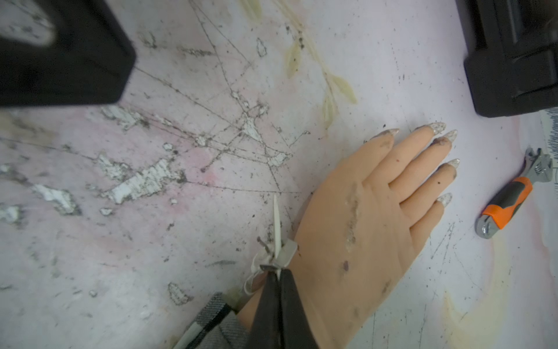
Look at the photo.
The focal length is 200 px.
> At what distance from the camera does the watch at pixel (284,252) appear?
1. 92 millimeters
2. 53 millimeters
1. 92 millimeters
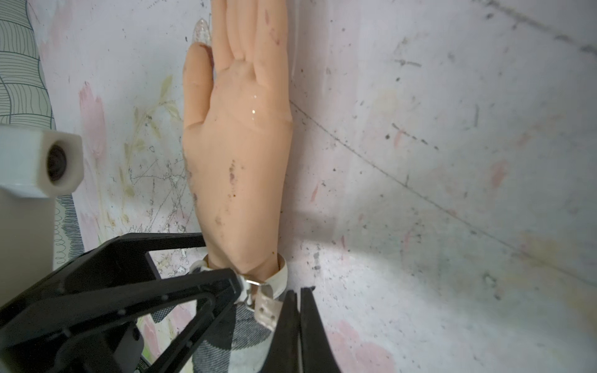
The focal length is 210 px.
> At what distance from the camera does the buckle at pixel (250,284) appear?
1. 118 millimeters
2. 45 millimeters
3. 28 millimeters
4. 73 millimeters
1. 118 millimeters
